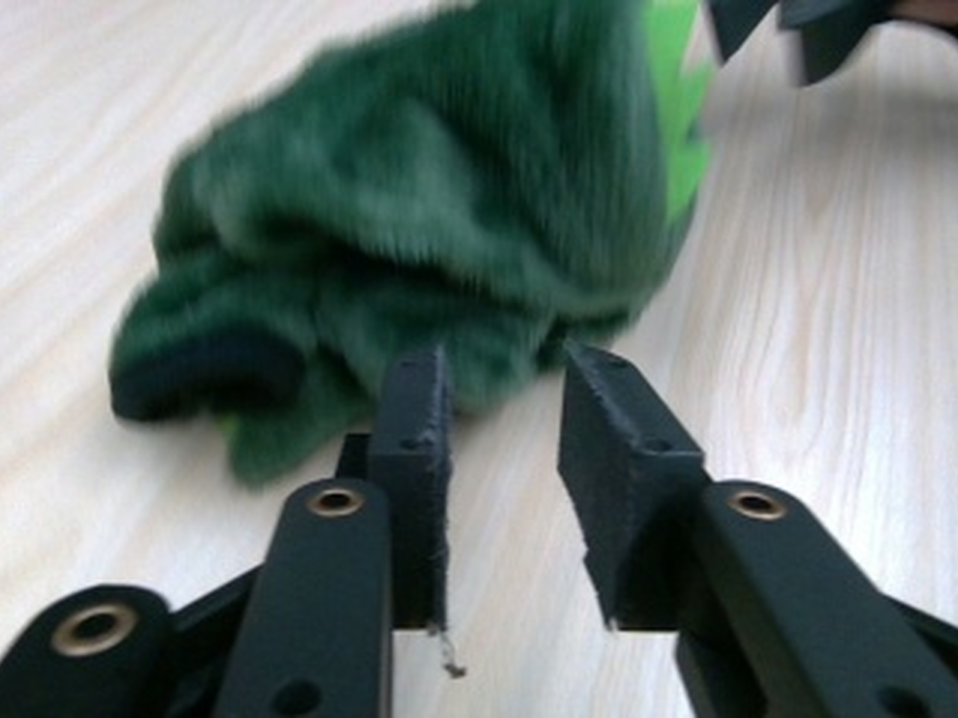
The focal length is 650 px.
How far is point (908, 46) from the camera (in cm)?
34.3
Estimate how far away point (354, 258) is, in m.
0.171
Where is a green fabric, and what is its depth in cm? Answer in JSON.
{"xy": [441, 201], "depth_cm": 15.6}
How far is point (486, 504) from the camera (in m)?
0.172
